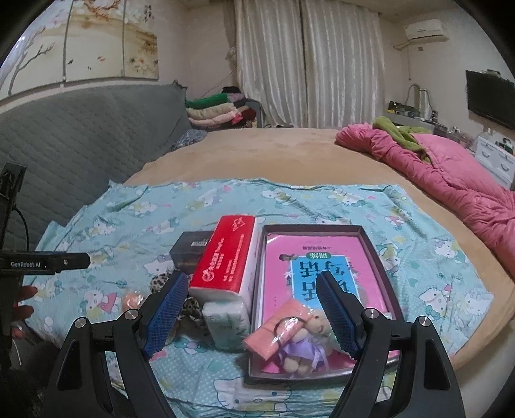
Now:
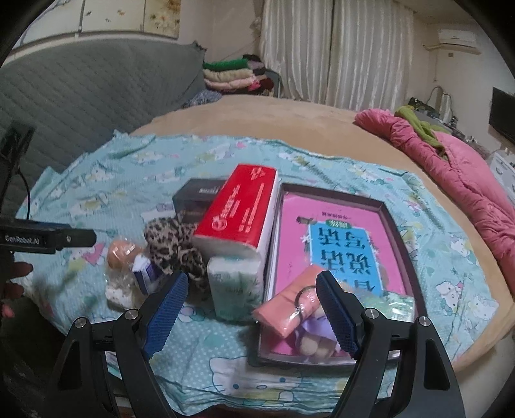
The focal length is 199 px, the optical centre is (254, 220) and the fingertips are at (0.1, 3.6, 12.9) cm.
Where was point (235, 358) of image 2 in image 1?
[234, 379]
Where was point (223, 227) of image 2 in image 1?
[211, 278]
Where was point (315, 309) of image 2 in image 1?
[292, 335]
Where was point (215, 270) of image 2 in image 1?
[208, 313]
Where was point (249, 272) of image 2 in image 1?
[234, 312]
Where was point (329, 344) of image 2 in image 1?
[308, 363]
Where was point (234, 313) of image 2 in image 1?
[229, 344]
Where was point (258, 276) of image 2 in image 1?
[242, 314]
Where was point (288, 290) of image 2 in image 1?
[269, 322]
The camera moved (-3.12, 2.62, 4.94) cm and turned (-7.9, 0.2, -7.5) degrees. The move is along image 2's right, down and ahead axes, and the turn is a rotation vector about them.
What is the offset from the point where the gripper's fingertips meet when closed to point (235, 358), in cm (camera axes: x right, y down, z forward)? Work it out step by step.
Match in image 1: (234, 379)
Lens distortion: too large to triangulate
Estimated depth: about 17.1 cm
Right of the camera: about -1.9 cm
Down from the camera: about 14.6 cm
From the fingertips = (right, down, depth) - fingertips = (-1.9, 14.6, 17.1) - (0.1, 3.6, 12.9) = (-2.0, 11.0, 4.2) cm
Between the fingers? no
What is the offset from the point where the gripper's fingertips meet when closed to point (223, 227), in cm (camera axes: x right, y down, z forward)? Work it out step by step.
Match in image 1: (211, 278)
Lens distortion: too large to triangulate
Estimated depth: about 20.4 cm
Right of the camera = (x - centre x) * depth / focal length = (223 - 254) * 20.4 / 199 = -3.2 cm
Down from the camera = (y - centre y) * depth / focal length = (227 - 220) * 20.4 / 199 = 0.7 cm
From the fingertips = (right, down, depth) - fingertips = (-3.2, 0.7, 20.4) - (0.1, 3.6, 12.9) = (-3.3, -2.9, 7.5) cm
Between the fingers? no
